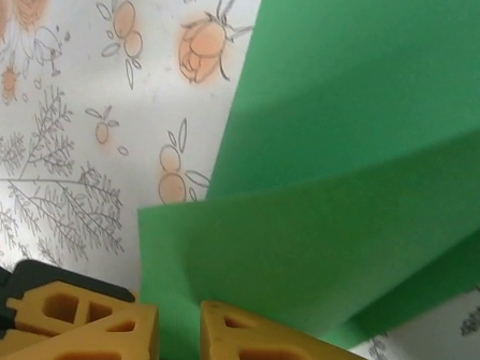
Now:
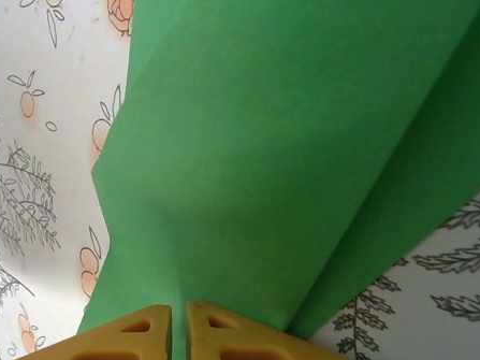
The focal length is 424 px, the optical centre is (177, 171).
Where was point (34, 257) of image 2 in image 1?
[98, 261]
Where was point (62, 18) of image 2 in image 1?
[139, 67]
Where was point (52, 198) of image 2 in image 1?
[119, 209]
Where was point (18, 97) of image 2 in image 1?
[94, 127]
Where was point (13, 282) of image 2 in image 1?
hidden
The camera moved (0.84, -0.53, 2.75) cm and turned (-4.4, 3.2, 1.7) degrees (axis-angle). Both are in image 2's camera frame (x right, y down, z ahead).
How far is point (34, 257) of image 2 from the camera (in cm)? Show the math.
In image 1: (98, 261)
Lens distortion: small
With the camera's turn undone = (98, 261) rotated by (4.4, -3.2, -1.7) degrees = (77, 231)
Disparity in x = 77 − 34 = 43 px
Pixels from centre = 77 − 177 = -100 px
Depth = (focal length × move right − pixels from centre × move ahead) ÷ disparity = (424 × 0.84 − (-100) × 2.75) ÷ 43 = (356.16 − (-275)) ÷ 43 = 631.16 ÷ 43 = 14.7 cm
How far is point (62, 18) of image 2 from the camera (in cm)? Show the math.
In image 1: (139, 67)
Lens distortion: small
With the camera's turn undone = (139, 67) rotated by (4.4, -3.2, -1.7) degrees = (110, 32)
Disparity in x = 110 − 62 = 48 px
Pixels from centre = 110 − 177 = -67 px
Depth = (focal length × move right − pixels from centre × move ahead) ÷ disparity = (424 × 0.84 − (-67) × 2.75) ÷ 48 = (356.16 − (-184.25)) ÷ 48 = 540.41 ÷ 48 = 11.3 cm
